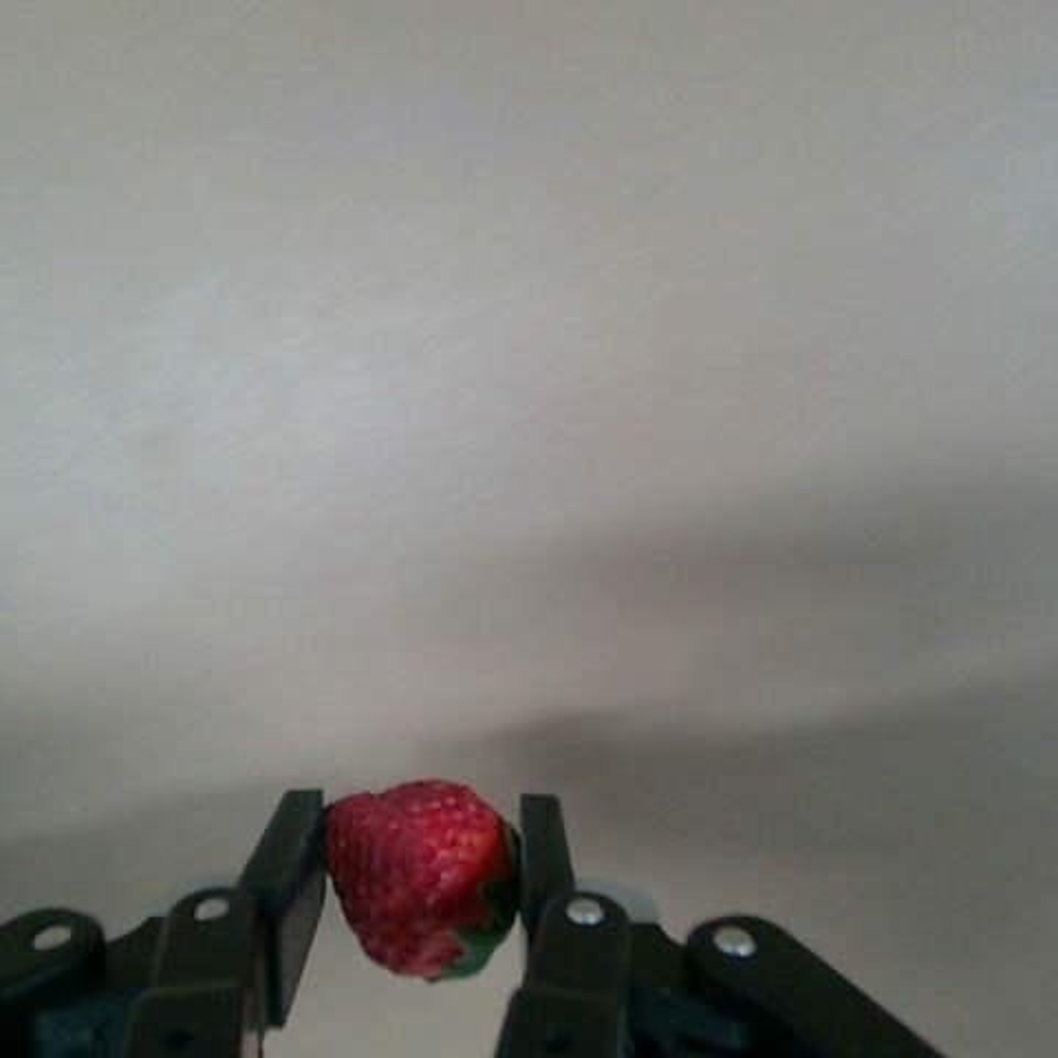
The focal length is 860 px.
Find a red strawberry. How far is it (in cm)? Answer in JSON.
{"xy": [419, 854], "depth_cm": 13.8}
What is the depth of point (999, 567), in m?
0.208
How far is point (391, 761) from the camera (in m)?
0.230
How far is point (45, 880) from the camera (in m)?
0.245
